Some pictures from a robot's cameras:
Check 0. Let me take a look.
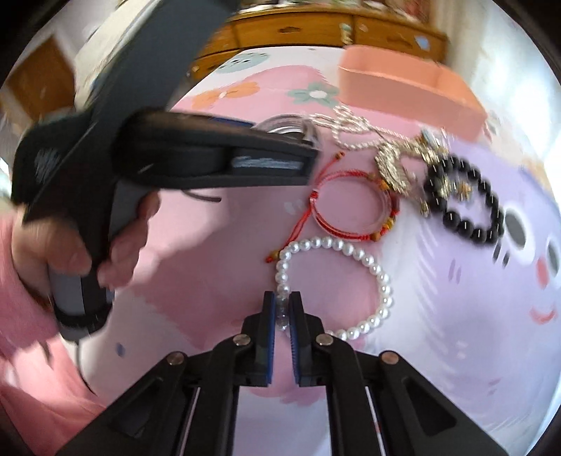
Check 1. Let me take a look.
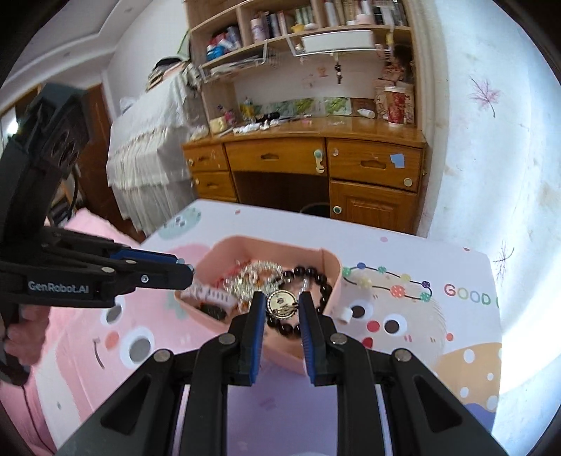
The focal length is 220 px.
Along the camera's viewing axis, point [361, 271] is 27.3 cm out.
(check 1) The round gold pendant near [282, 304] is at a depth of 12.5 cm.
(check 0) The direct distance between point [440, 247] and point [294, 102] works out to 21.2 cm.
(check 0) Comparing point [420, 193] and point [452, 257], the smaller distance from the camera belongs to point [452, 257].
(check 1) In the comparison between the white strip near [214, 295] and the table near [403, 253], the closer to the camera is the white strip.
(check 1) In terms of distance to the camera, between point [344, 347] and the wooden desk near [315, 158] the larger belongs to the wooden desk near [315, 158].
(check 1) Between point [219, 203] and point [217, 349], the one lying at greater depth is point [219, 203].
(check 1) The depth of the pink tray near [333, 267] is 24.0 cm.
